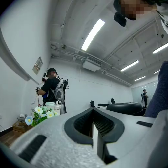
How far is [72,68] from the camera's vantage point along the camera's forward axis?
280.9 cm

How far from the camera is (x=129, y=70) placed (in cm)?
300.3

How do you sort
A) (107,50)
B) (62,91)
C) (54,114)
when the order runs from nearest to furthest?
(54,114), (62,91), (107,50)

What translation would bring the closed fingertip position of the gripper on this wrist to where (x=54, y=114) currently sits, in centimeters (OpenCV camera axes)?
(-15.8, 7.8, 7.5)

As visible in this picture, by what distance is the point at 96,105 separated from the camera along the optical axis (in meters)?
2.601

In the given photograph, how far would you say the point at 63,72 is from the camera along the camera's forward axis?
2557 mm

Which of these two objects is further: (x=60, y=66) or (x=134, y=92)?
(x=134, y=92)

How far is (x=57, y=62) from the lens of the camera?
2.553 meters

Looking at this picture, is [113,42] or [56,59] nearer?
[113,42]

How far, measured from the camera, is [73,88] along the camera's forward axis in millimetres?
2503

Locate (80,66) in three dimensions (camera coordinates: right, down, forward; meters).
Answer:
(-0.213, -1.105, 3.048)

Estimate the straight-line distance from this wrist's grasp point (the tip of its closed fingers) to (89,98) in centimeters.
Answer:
262.1

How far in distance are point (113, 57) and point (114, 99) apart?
2.988 m

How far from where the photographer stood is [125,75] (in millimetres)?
3670

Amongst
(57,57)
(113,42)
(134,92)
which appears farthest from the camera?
(134,92)

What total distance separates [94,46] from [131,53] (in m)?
2.219

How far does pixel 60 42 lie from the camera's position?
1.802 m

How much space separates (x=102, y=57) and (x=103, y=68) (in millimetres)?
746

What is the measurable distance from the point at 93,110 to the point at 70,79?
2.610m

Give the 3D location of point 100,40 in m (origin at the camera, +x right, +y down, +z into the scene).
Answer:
(0.641, -1.934, 1.682)

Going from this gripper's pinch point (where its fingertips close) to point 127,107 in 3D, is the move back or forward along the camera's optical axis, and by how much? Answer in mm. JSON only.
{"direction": "back", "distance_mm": 32}

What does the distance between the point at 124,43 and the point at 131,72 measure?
302.8cm

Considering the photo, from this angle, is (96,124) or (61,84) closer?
(96,124)

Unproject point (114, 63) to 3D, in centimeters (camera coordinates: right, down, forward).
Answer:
(205.2, -146.5, 286.1)

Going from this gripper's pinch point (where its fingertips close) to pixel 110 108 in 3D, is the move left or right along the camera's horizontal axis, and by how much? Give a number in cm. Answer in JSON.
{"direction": "right", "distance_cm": 3.5}

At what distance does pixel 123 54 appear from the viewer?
208.7 centimetres

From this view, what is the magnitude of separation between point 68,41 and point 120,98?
527.6 cm
